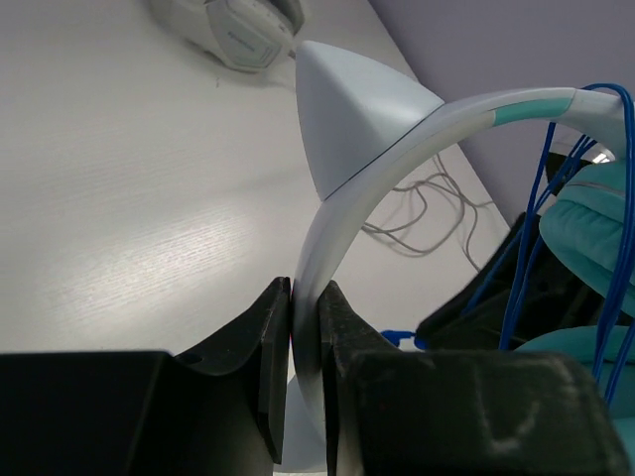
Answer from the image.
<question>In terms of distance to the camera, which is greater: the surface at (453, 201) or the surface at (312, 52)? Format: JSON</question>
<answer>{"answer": "surface at (453, 201)"}</answer>
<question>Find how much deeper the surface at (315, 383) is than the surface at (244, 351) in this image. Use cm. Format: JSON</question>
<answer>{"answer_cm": 5.0}</answer>
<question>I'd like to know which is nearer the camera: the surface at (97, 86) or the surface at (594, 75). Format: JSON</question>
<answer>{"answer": "surface at (97, 86)"}</answer>
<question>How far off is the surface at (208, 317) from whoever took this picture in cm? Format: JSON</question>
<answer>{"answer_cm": 38.4}</answer>
